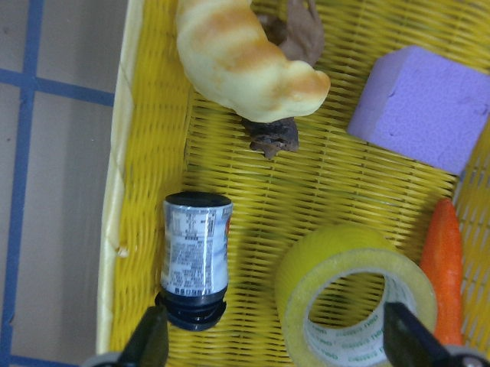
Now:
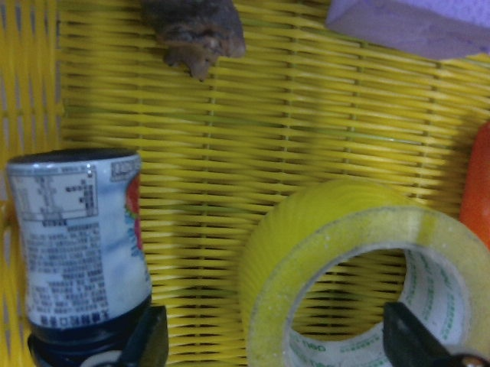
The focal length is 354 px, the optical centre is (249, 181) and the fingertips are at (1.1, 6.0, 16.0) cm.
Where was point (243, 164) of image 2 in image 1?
[286, 208]
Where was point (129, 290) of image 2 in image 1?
[221, 279]
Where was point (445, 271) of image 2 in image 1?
[403, 289]
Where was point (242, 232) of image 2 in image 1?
[281, 250]
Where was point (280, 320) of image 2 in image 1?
[304, 306]
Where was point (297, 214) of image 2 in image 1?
[318, 245]
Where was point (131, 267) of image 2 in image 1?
[222, 266]
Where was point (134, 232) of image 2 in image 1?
[225, 246]
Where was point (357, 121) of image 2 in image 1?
[360, 188]
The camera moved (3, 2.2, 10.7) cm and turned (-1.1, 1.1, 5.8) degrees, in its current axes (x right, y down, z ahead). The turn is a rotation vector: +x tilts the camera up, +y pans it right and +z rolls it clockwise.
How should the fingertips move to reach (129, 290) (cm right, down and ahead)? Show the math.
Match in image 1: (221, 279)
Lens distortion: small
Without the rotation = (221, 279) rotated by (1.1, -1.1, -5.8) degrees = (224, 275)
Shift in x = 224 - 129 = 95 px
Pixels from centre = 224 - 249 = -25 px
Depth = (focal length × move right - pixels from centre × move ahead) / shift = (354 × 3 - (-25) × 10.7) / 95 = (1062 - (-267.5)) / 95 = 1329.5 / 95 = 14.0 cm
Right of the camera = (x - centre x) × depth / focal length = (129 - 249) × 14.0 / 354 = -4.7 cm
Down from the camera = (y - centre y) × depth / focal length = (290 - 181) × 14.0 / 354 = 4.3 cm
Offset = (right, down, depth) - fingertips = (-4.7, 4.3, 14.0) - (1.1, 6.0, 16.0) = (-5.8, -1.7, -2.0) cm
Would closing now pinch that exact spot? no
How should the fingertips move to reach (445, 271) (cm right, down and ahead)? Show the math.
Match in image 1: (403, 289)
Lens distortion: small
Without the rotation = (403, 289) rotated by (1.1, -1.1, -5.8) degrees = (404, 265)
Shift in x = 404 - 445 = -41 px
Pixels from centre = 404 - 249 = 155 px
Depth = (focal length × move right - pixels from centre × move ahead) / shift = (354 × 3 - 155 × 10.7) / (-41) = (1062 - 1658.5) / (-41) = -596.5 / (-41) = 14.5 cm
Right of the camera = (x - centre x) × depth / focal length = (445 - 249) × 14.5 / 354 = 8.0 cm
Down from the camera = (y - centre y) × depth / focal length = (271 - 181) × 14.5 / 354 = 3.7 cm
Offset = (right, down, depth) - fingertips = (8.0, 3.7, 14.5) - (1.1, 6.0, 16.0) = (6.9, -2.3, -1.5) cm
Would closing now pinch that exact spot? no
